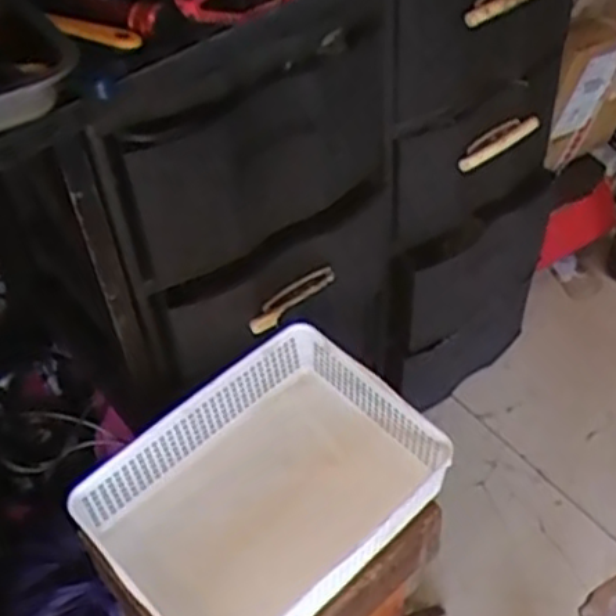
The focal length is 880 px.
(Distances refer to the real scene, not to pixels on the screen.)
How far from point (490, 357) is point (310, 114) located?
2.668ft

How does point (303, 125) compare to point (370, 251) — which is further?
point (370, 251)

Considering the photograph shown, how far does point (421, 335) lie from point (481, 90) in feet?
1.258

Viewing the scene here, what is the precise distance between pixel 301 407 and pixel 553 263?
0.768 metres

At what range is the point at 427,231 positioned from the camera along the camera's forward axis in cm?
116.7

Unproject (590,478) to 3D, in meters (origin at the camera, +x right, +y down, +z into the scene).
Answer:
(0.451, 0.272, 1.407)

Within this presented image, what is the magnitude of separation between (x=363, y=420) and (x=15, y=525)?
585 millimetres

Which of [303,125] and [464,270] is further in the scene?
[464,270]

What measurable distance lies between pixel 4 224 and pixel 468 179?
64.1 cm

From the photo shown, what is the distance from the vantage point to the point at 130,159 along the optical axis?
737 millimetres

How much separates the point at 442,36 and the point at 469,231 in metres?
0.330

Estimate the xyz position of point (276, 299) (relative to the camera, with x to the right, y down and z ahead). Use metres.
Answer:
(-0.035, -0.009, 0.967)

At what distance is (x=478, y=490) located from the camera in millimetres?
1405

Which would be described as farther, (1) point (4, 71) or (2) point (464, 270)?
(2) point (464, 270)

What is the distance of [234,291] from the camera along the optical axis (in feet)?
3.016

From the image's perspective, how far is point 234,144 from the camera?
80.2 centimetres

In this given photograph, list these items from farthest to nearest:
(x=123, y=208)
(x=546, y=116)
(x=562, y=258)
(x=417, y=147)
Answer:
(x=562, y=258) → (x=546, y=116) → (x=417, y=147) → (x=123, y=208)

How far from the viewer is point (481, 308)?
1362mm

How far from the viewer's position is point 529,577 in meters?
1.316

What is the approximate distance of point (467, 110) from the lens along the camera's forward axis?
108.0 centimetres

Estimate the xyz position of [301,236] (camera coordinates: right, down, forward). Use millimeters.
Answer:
(-7, -77, 938)

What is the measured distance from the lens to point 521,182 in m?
1.246

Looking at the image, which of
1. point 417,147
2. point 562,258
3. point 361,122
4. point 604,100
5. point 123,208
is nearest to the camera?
point 123,208
